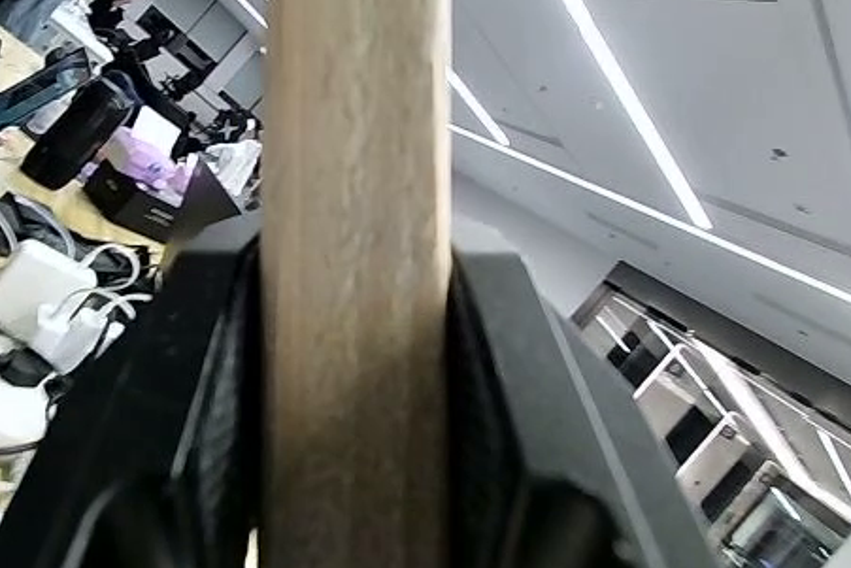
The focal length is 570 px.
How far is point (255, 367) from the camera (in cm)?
6.8
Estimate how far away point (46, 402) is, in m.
0.488
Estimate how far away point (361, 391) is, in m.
0.067
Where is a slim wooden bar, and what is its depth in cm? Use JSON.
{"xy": [357, 165], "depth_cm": 6.9}
